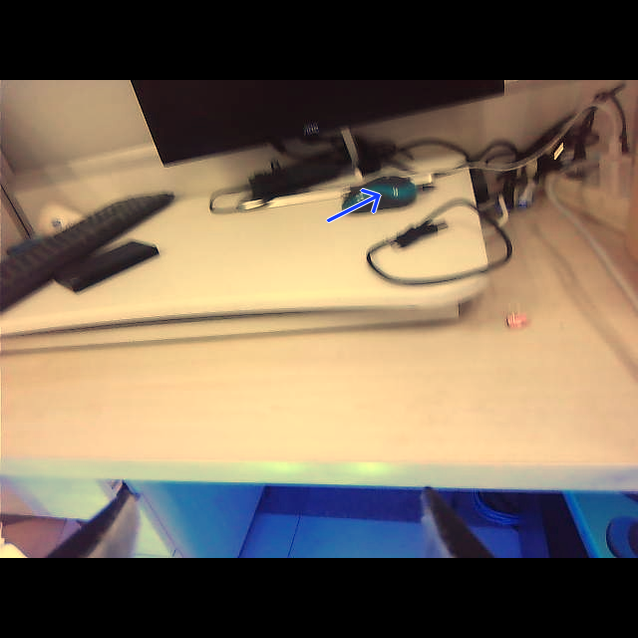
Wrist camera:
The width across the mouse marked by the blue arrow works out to 4 centimeters.
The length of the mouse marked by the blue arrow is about 9 centimeters.
